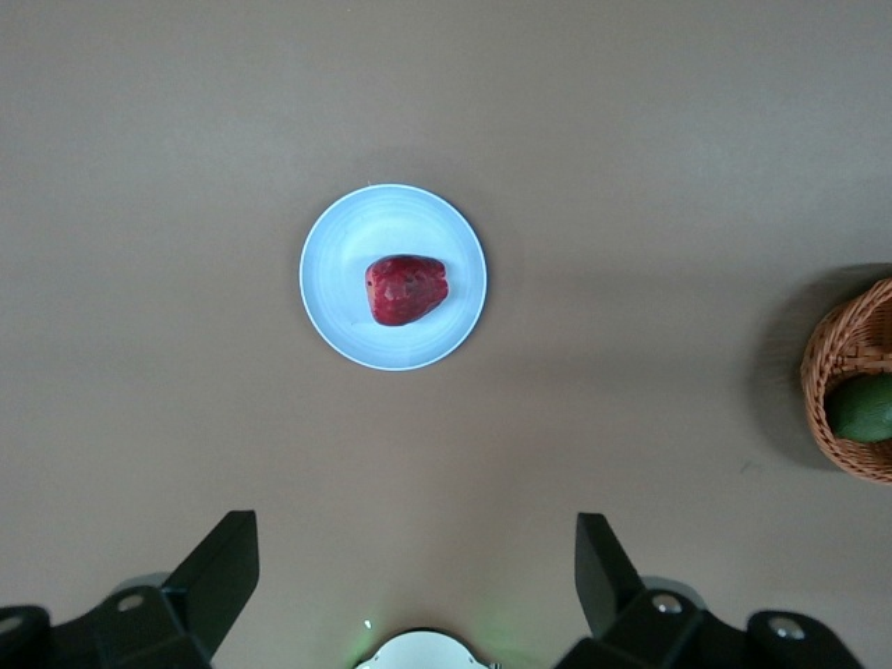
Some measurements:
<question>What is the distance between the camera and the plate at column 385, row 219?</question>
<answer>0.577 m</answer>
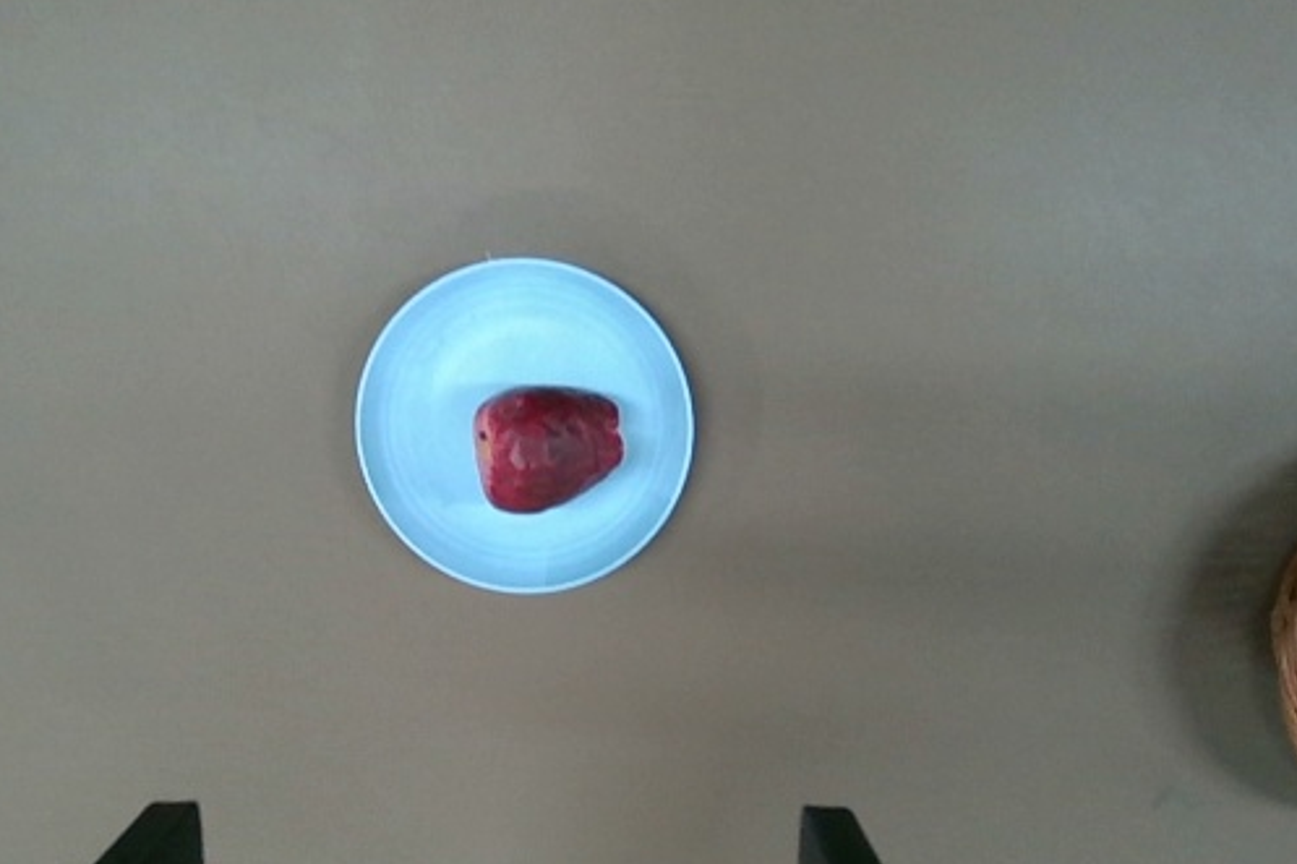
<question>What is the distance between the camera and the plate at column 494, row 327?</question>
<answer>0.603 m</answer>
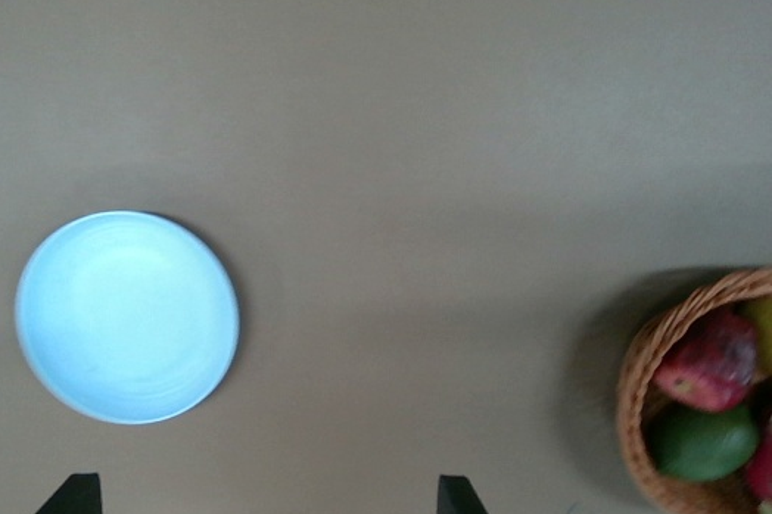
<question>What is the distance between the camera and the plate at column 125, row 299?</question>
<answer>0.533 m</answer>
